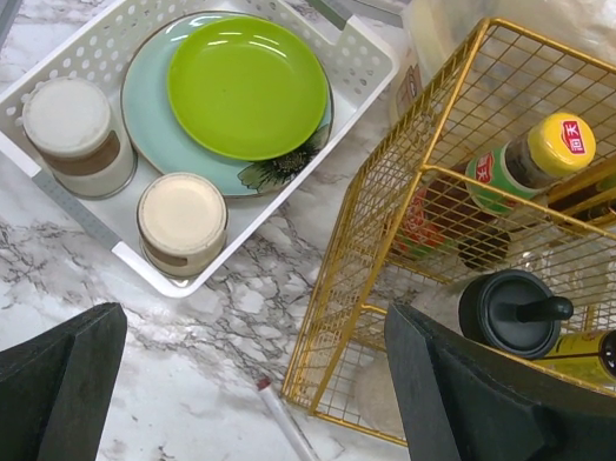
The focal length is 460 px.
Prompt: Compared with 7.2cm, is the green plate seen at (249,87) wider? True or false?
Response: true

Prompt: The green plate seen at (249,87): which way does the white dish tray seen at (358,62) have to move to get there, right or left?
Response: left

